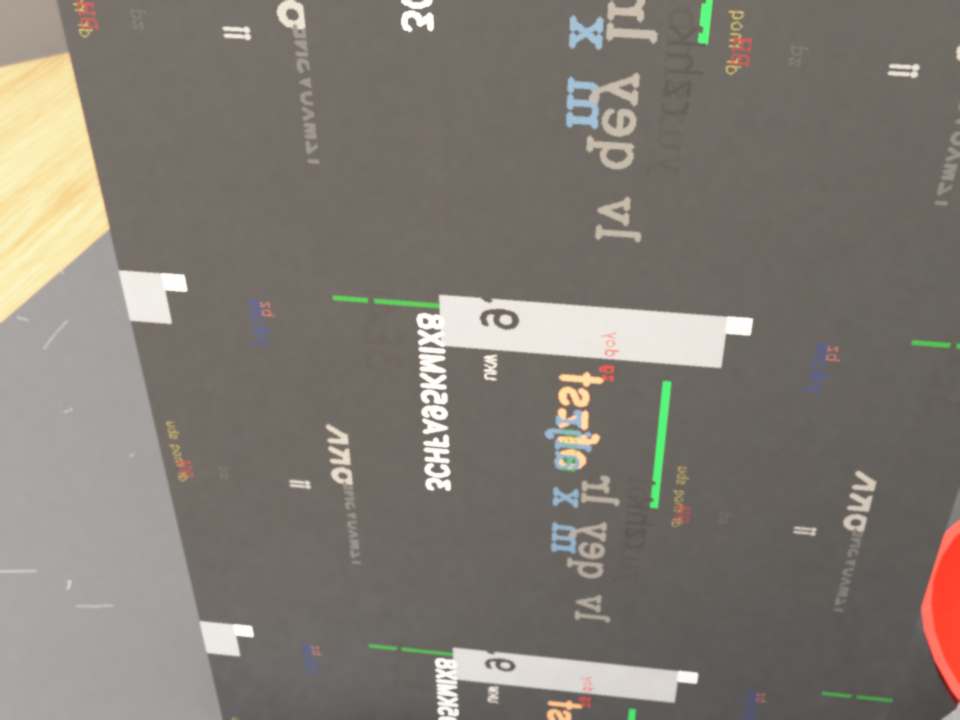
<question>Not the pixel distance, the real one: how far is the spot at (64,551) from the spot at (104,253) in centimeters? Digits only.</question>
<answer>18.1</answer>
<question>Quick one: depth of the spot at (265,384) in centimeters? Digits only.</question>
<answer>33.3</answer>
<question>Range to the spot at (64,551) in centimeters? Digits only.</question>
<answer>49.7</answer>
